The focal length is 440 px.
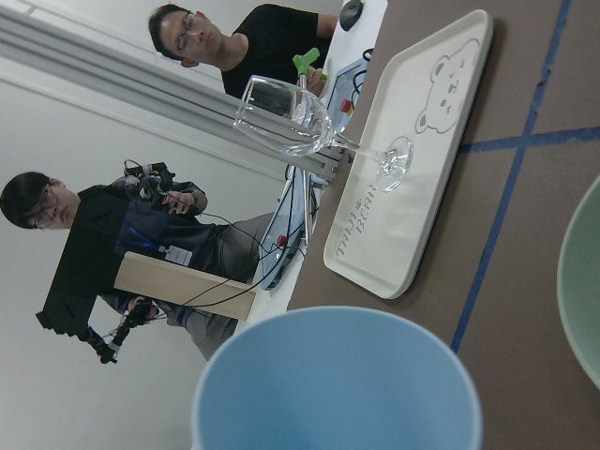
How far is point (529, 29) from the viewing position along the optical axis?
1.248ft

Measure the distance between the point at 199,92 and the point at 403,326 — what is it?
0.530 m

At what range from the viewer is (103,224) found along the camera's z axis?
3.894 feet

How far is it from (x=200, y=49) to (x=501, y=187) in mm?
1397

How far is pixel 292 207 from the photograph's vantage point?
1.147 m

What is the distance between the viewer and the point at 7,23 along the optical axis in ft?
1.814

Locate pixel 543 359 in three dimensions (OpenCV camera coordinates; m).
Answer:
(0.153, 0.083, 0.274)

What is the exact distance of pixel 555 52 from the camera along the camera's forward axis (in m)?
0.344

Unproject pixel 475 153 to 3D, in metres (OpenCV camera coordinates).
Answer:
(0.161, -0.068, 0.400)

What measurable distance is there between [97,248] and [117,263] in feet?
0.217

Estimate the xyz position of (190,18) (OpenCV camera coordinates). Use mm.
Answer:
(-377, -719, 1495)

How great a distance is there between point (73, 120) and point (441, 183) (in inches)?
93.28

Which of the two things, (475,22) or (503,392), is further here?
(475,22)

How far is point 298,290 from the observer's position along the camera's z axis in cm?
70.5

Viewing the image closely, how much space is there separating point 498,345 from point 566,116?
173 millimetres

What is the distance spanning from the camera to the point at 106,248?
1198mm

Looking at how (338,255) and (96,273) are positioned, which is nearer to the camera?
(338,255)

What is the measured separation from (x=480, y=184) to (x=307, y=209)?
0.665 m

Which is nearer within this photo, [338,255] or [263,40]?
[338,255]

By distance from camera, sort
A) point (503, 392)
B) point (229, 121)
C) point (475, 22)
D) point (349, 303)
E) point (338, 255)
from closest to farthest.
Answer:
point (503, 392) < point (475, 22) < point (349, 303) < point (338, 255) < point (229, 121)

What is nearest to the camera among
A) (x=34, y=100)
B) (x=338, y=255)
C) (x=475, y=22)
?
(x=475, y=22)

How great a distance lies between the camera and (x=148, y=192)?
4.450 feet

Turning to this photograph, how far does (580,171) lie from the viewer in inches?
11.46
